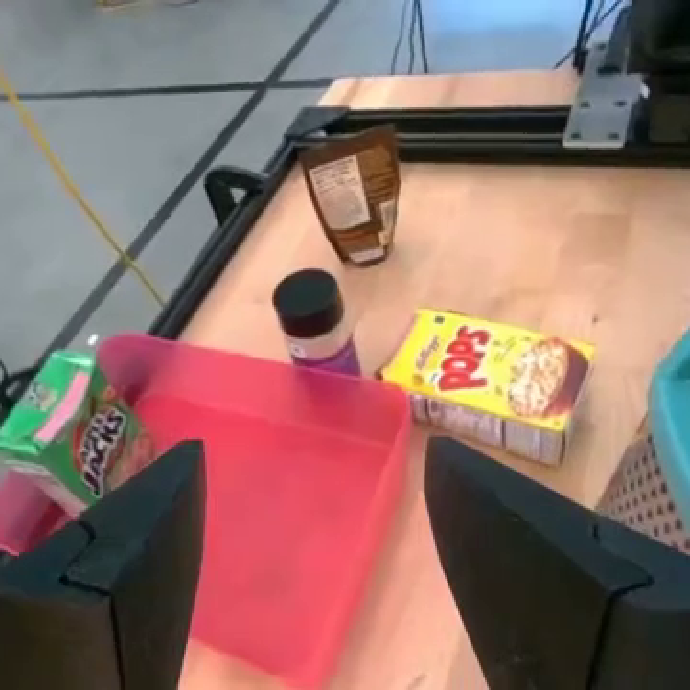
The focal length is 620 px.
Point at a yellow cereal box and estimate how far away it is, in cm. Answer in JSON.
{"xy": [489, 374], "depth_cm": 39.9}
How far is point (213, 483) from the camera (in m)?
0.460
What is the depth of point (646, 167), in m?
0.542
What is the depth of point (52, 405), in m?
0.384
